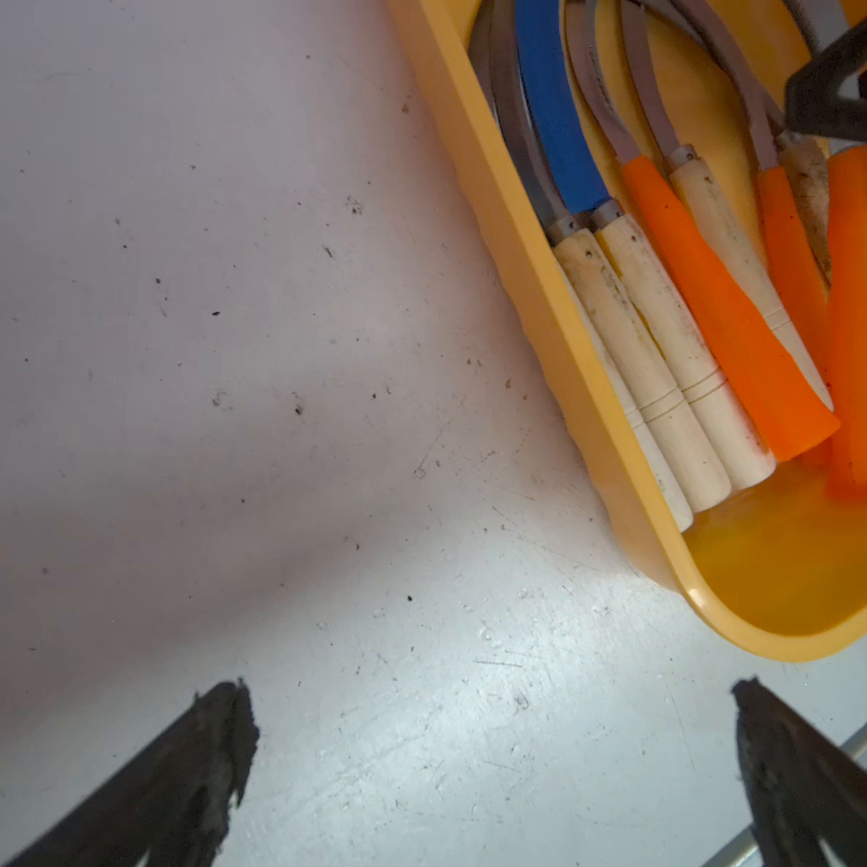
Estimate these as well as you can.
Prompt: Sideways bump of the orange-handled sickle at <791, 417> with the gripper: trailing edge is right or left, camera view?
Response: left

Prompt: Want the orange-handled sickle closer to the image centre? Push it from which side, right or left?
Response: right

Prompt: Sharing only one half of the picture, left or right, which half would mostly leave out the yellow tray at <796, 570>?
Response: left

